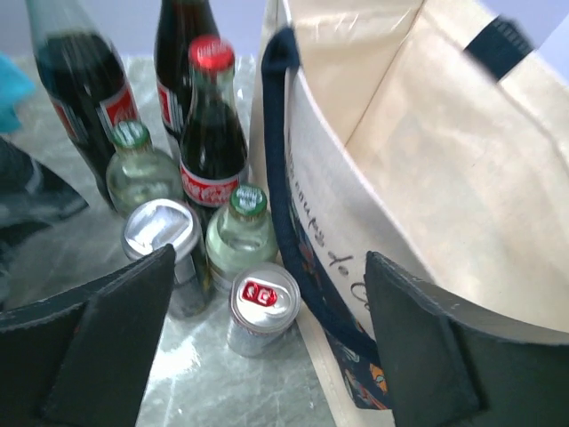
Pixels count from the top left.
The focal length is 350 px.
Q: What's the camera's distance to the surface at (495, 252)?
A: Roughly 292mm
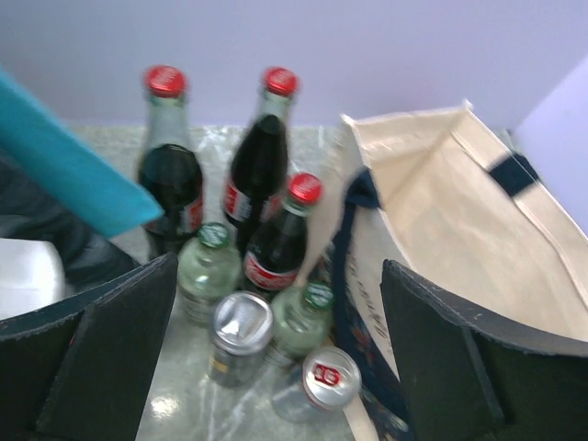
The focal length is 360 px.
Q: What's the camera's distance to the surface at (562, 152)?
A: Roughly 753mm
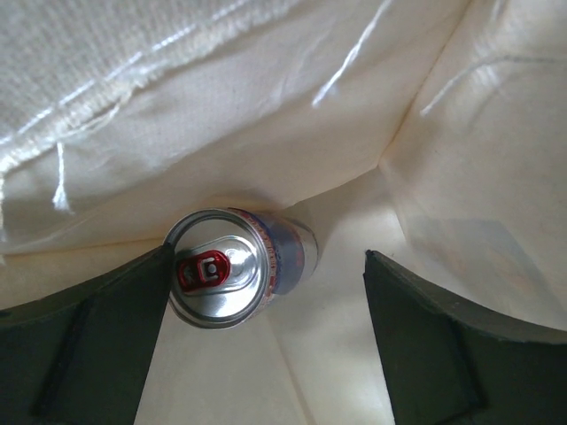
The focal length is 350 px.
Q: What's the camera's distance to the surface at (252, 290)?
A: Roughly 139mm
